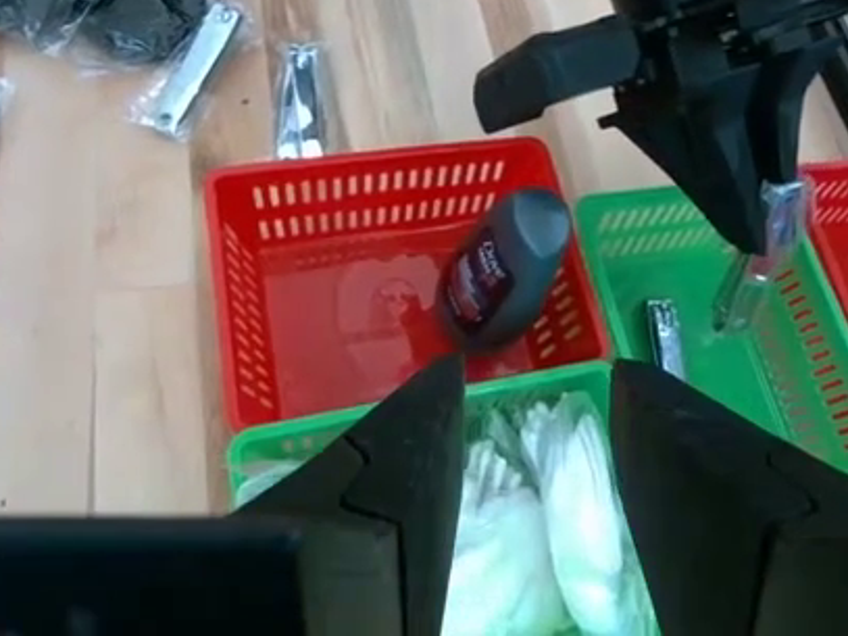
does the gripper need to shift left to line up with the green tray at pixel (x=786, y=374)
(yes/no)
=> No
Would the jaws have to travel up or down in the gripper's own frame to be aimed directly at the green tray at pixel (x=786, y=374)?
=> Down
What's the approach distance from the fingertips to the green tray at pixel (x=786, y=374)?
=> 20.1 cm
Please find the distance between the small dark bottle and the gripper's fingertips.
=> 14.3 cm
